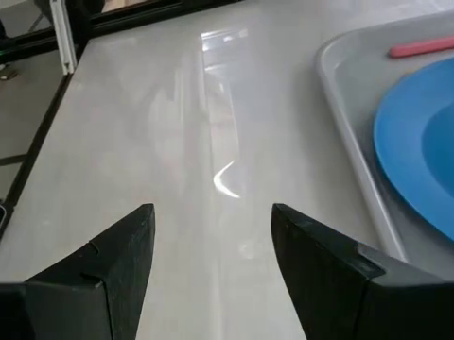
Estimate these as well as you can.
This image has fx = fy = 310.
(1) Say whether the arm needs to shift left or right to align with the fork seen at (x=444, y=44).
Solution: right
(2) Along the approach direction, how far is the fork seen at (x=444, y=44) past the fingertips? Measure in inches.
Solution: 10.7 inches
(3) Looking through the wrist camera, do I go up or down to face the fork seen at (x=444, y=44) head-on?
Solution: up
